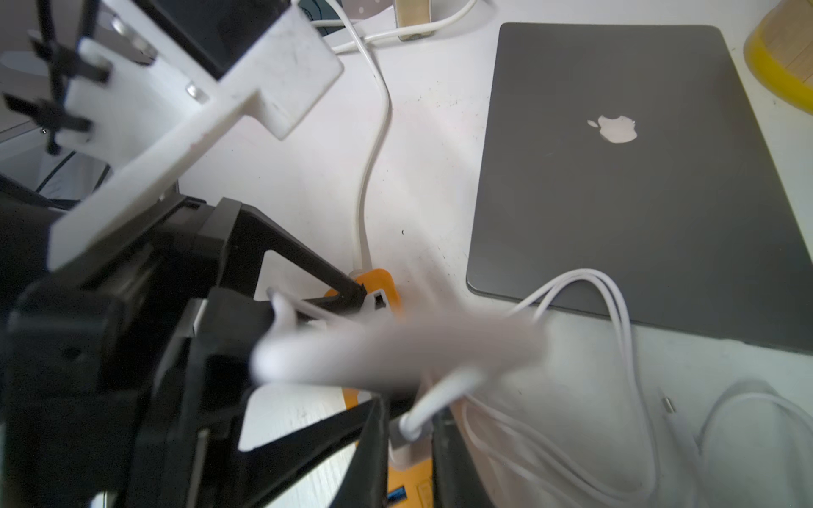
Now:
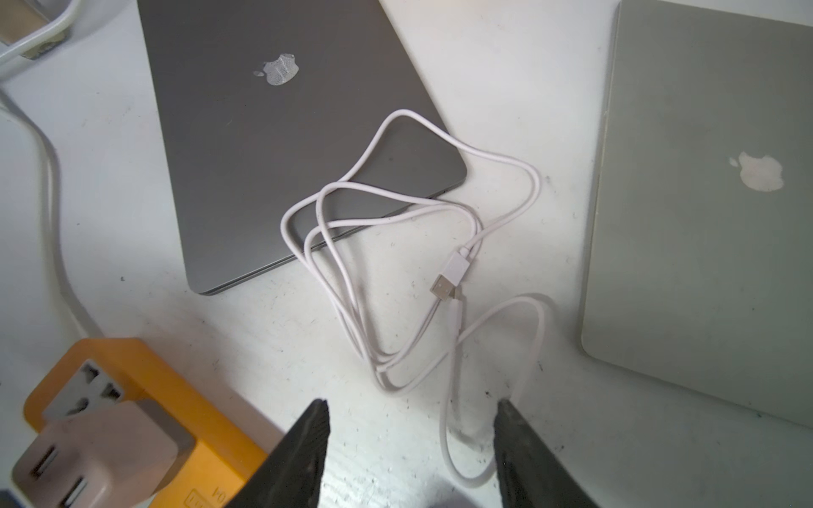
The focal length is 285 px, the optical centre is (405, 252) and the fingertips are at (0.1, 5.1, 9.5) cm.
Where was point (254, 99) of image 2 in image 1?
[576, 146]
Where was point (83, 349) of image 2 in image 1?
[380, 278]
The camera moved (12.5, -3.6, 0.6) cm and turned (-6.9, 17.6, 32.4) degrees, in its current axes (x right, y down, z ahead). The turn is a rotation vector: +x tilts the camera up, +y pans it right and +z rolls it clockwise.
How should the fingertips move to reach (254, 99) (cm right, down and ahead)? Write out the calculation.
Same point in image 1: (576, 146)
Lens distortion: small
Corrected for the turn = (576, 146) rotated by (6.9, -17.6, -32.4) degrees = (397, 67)
Shift in x = 397 - 254 = 143 px
Pixels from centre = 397 - 405 = -8 px
Depth = (focal length * move right - pixels from centre * move ahead) / shift = (285 * 12.5 - (-8) * 0.6) / 143 = (3562.5 - (-4.8)) / 143 = 3567.3 / 143 = 24.9 cm
Right of the camera ~ -13.2 cm
Down from the camera ~ -12.5 cm
From the fingertips = (right, down, depth) - fingertips = (-13.2, -12.5, 24.9) - (0.1, 5.1, 9.5) = (-13.3, -17.6, 15.4) cm
Would the fingertips close on that exact spot? no
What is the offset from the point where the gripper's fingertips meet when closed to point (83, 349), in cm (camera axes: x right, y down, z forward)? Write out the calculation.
Same point in image 1: (380, 278)
Lens distortion: small
Corrected for the turn = (380, 278) rotated by (6.9, -17.6, -32.4) degrees = (302, 281)
Shift in x = 302 - 83 = 219 px
Pixels from centre = 302 - 405 = -103 px
Depth = (focal length * move right - pixels from centre * move ahead) / shift = (285 * 12.5 - (-103) * 0.6) / 219 = (3562.5 - (-61.8)) / 219 = 3624.3 / 219 = 16.5 cm
Right of the camera ~ -18.7 cm
Down from the camera ~ 5.3 cm
From the fingertips = (right, down, depth) - fingertips = (-18.7, 5.3, 16.5) - (0.1, 5.1, 9.5) = (-18.8, 0.2, 7.0) cm
Would the fingertips close on that exact spot? no
